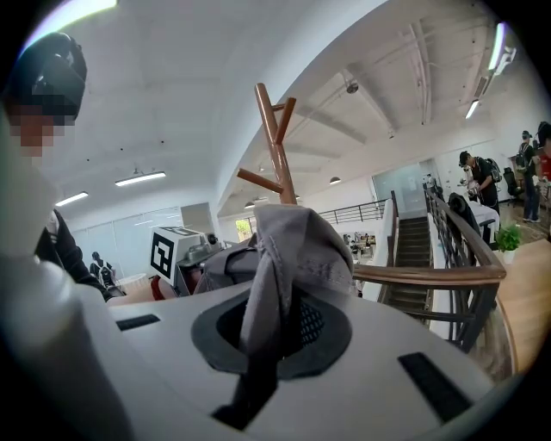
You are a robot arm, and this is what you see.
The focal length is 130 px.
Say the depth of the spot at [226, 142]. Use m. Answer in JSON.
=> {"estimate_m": 1.72}
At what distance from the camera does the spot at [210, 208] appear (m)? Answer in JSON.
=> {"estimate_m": 3.35}
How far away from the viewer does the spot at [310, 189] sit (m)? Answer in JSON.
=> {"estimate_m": 6.69}
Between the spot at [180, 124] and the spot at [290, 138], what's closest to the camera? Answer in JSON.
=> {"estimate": "spot at [180, 124]"}
